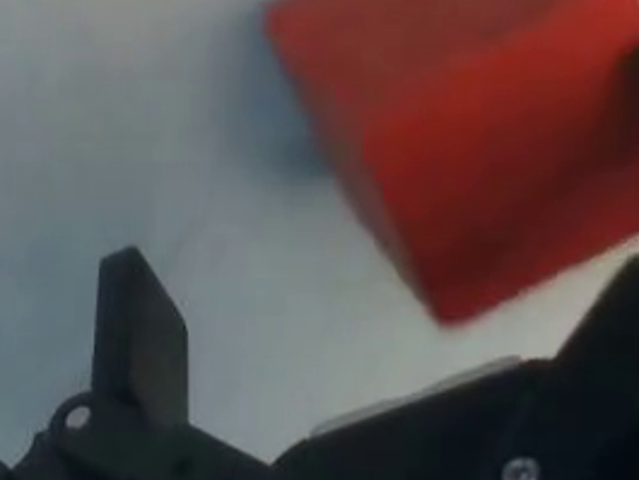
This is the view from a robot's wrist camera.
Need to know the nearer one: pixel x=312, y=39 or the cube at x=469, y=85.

The cube at x=469, y=85.

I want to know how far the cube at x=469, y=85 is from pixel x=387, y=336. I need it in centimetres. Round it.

Approx. 12cm.

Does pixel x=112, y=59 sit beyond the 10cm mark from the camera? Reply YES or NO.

YES.

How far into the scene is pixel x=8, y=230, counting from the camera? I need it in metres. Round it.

Approx. 0.31m.

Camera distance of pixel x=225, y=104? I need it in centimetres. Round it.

Approx. 29cm.

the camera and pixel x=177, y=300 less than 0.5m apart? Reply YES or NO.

YES.

